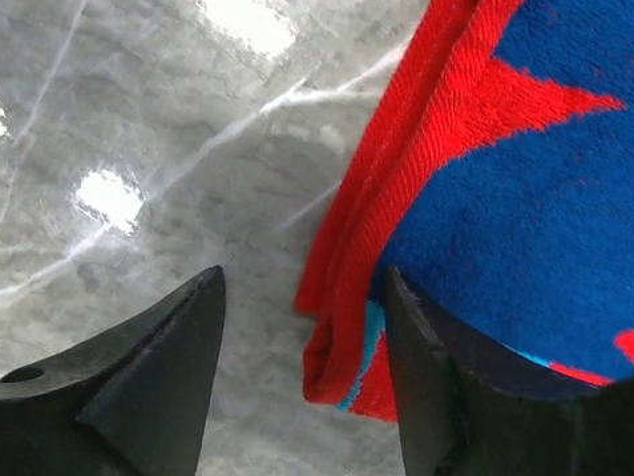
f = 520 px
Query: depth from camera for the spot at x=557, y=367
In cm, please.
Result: I'd say 15.8 centimetres.
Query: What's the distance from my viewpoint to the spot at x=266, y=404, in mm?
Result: Roughly 165 millimetres from the viewpoint.
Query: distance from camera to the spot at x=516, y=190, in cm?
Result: About 14.4 centimetres.
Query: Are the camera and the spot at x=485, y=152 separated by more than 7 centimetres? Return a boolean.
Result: true
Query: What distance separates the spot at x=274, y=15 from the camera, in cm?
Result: The spot at x=274, y=15 sits about 13.8 centimetres away.
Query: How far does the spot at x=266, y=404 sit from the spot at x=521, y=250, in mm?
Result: roughly 90 millimetres
